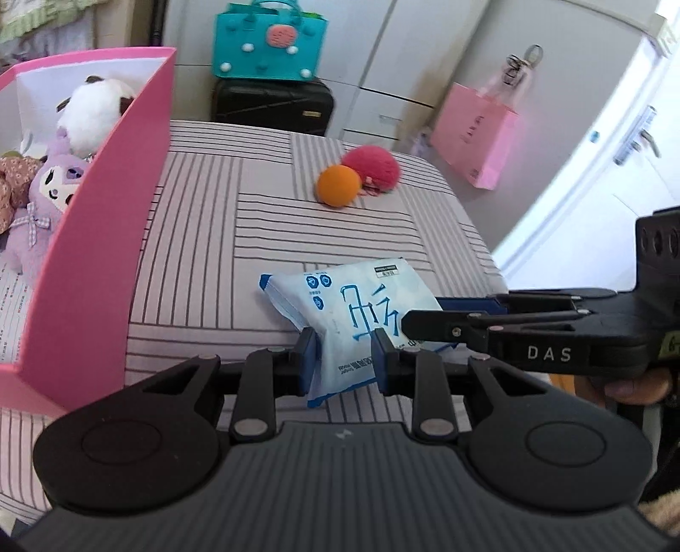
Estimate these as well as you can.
distance from the surface at (298, 293) to the surface at (397, 254): 14.7 cm
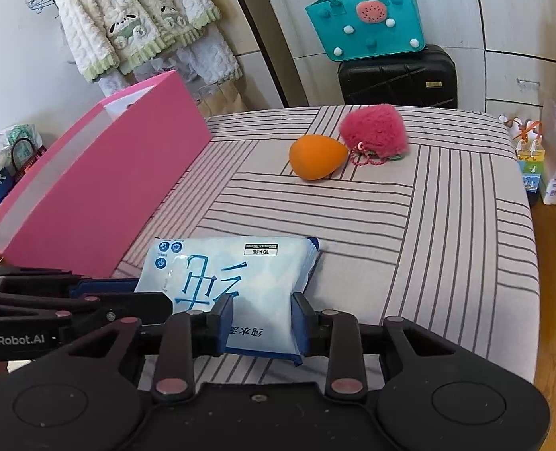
distance from the surface at (270, 303) to the surface at (186, 198): 20.3 cm
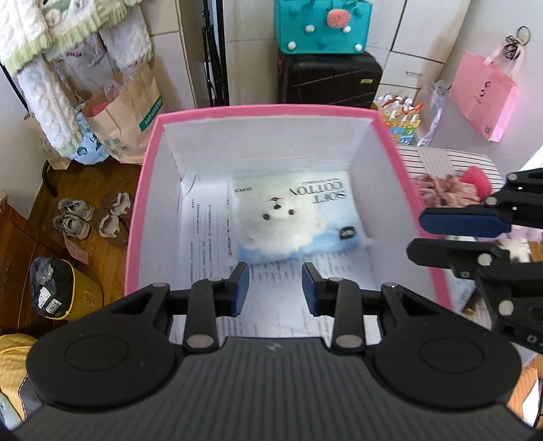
distance from the surface at (437, 275) to the surface at (359, 273): 10.5 cm
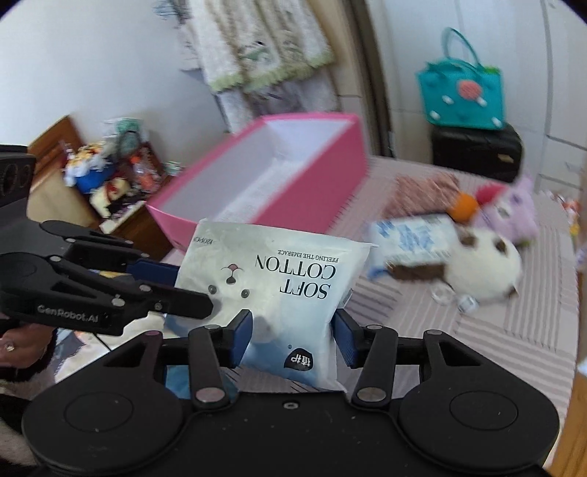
distance from the surface at (479, 183) to the surface at (92, 307): 50.2 cm
